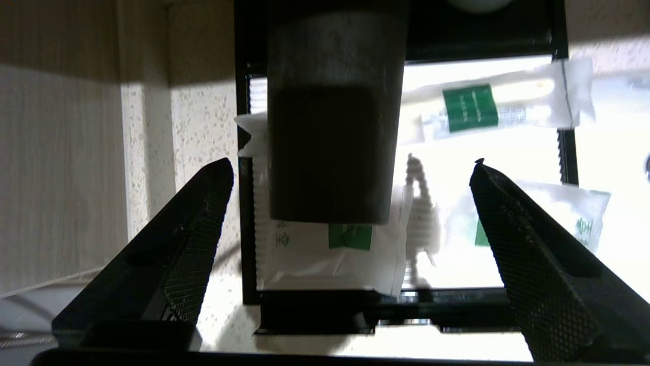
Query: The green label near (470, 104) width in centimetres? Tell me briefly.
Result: 3.0 centimeters, roughly.
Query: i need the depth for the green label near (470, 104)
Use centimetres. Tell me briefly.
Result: The depth is 20.9 centimeters.
